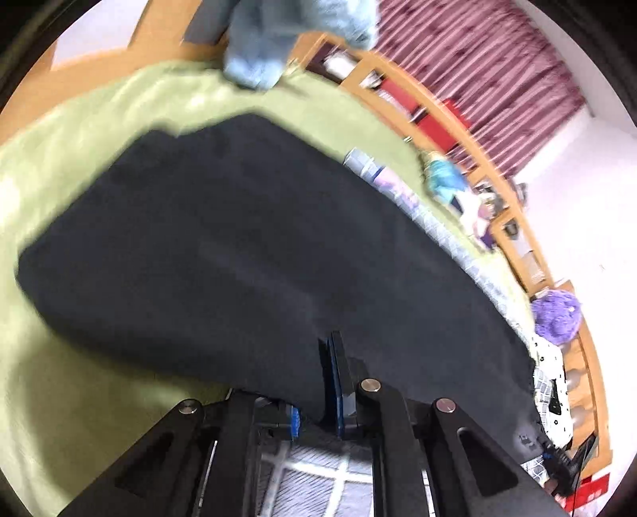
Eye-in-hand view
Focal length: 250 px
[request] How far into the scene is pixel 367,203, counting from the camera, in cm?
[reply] 29.9 cm
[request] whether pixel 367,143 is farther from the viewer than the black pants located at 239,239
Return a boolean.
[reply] True
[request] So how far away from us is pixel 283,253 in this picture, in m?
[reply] 0.178 m
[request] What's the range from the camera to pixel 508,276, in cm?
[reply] 92.3 cm
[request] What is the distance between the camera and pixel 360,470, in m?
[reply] 0.124 m
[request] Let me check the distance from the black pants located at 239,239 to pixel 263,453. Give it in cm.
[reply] 13.4 cm
